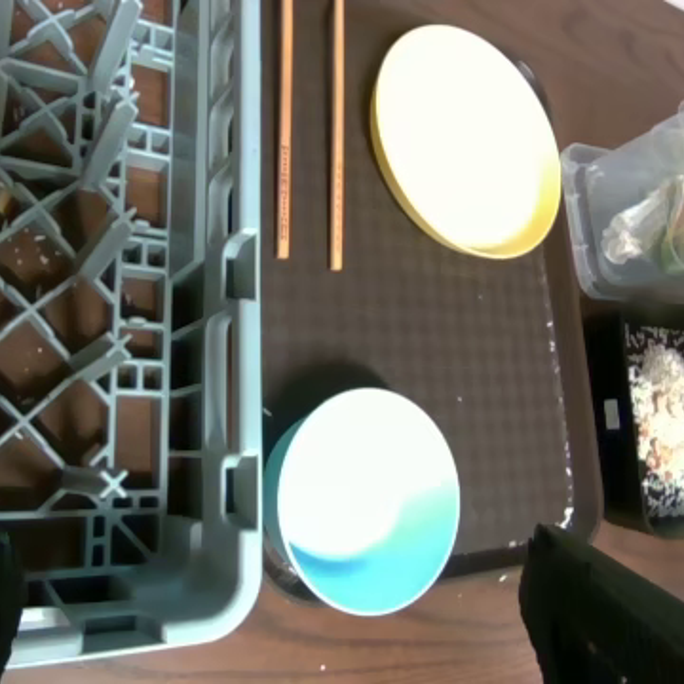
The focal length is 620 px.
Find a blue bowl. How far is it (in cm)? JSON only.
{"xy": [369, 498], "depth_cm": 37.4}
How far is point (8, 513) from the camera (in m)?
0.28
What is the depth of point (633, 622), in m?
0.07
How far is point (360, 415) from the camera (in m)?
0.36
